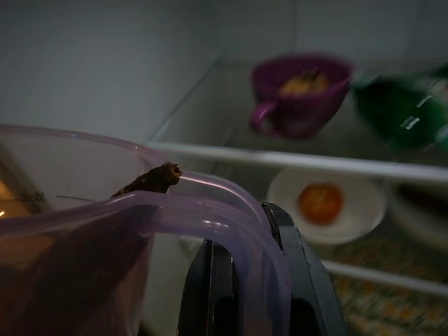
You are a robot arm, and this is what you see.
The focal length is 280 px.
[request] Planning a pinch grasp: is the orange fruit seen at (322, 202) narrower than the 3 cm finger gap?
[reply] No
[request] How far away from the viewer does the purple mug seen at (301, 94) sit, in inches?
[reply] About 10.0 in from the camera.
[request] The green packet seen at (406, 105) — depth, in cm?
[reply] The camera is 25.5 cm from the green packet seen at (406, 105).
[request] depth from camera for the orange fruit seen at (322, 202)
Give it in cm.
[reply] Close to 38.9 cm.
